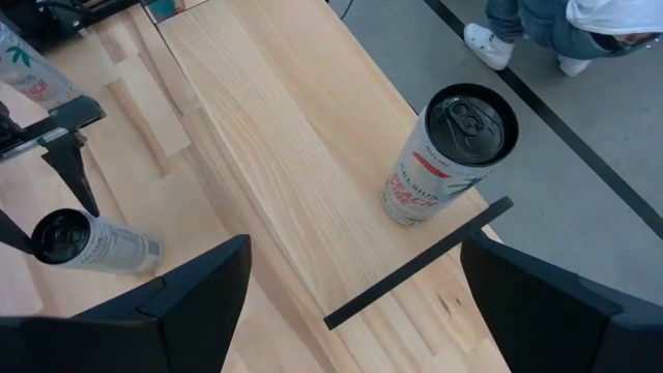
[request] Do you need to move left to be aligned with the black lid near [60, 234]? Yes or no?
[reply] Yes.
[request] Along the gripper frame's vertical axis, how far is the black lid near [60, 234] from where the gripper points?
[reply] 99 mm down.
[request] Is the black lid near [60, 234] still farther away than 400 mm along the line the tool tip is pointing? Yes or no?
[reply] No.
